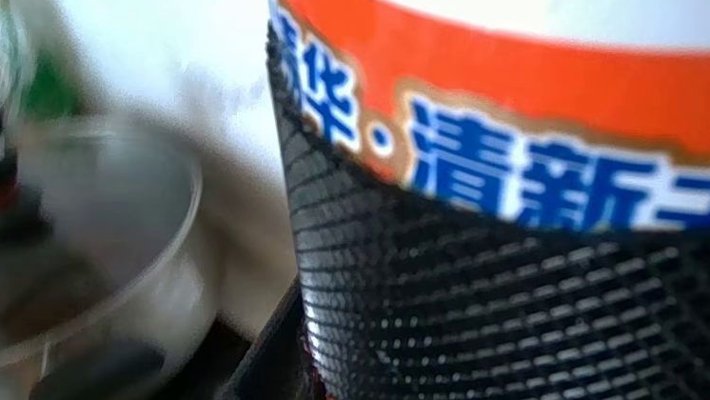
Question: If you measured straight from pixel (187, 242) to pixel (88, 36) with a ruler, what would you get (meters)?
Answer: 0.200 meters

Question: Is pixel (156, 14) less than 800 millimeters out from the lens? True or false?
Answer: true

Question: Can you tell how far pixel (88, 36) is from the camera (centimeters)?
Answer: 52.7 centimeters

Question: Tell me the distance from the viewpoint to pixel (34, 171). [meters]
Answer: 0.521 meters

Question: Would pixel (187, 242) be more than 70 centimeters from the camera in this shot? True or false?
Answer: false

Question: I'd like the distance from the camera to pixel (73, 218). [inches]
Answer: 18.7 inches

